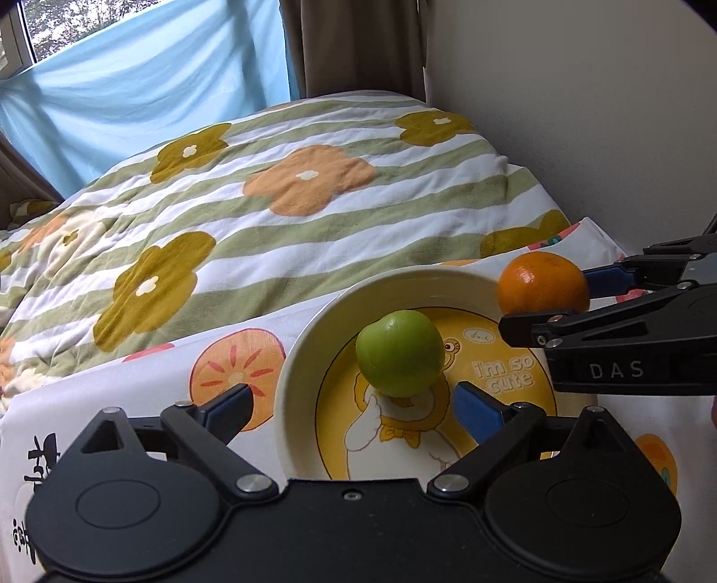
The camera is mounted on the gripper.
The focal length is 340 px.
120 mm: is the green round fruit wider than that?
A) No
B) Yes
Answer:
A)
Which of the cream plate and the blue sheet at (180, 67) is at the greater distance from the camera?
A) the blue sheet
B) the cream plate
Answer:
A)
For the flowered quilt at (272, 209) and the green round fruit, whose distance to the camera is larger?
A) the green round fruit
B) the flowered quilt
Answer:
B)
